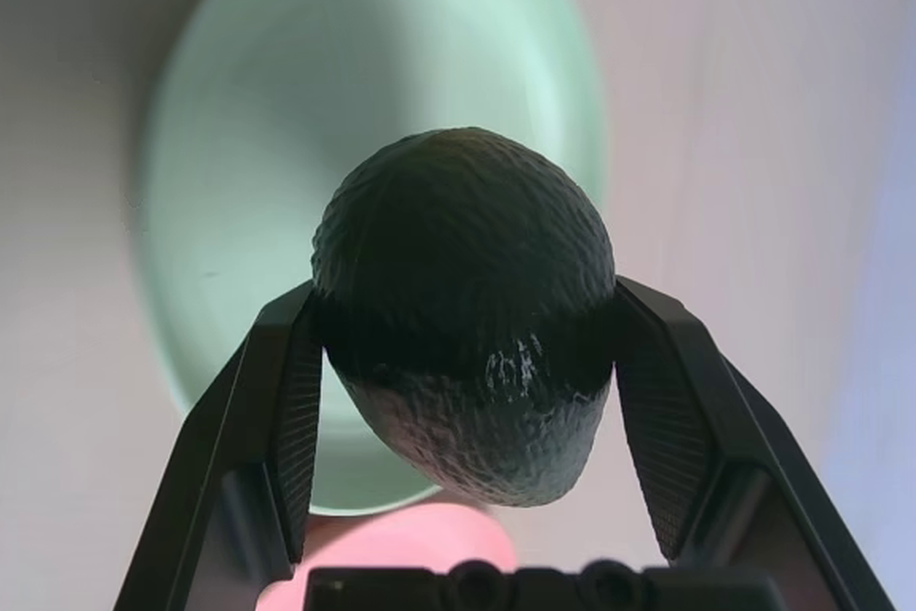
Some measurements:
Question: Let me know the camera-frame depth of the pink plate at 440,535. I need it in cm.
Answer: 24.4 cm

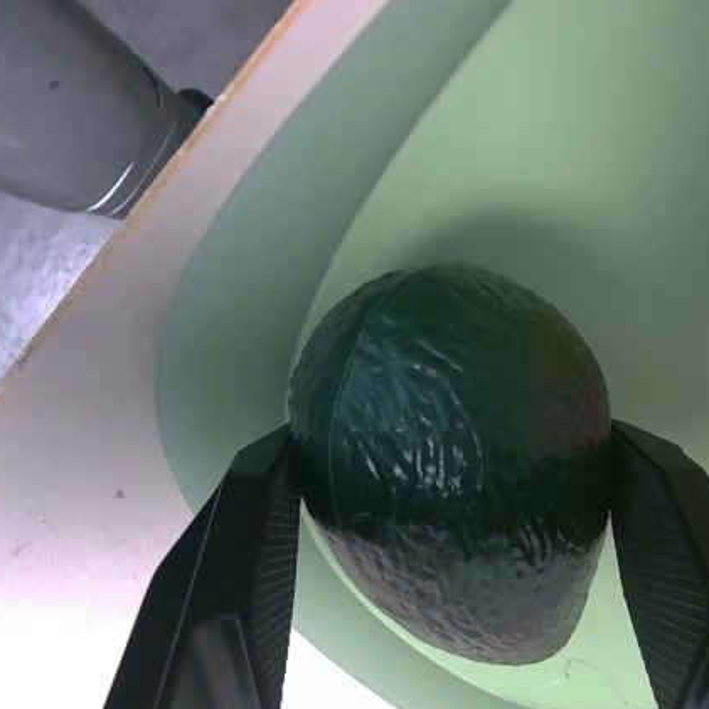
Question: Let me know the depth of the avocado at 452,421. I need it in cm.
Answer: 9.8 cm

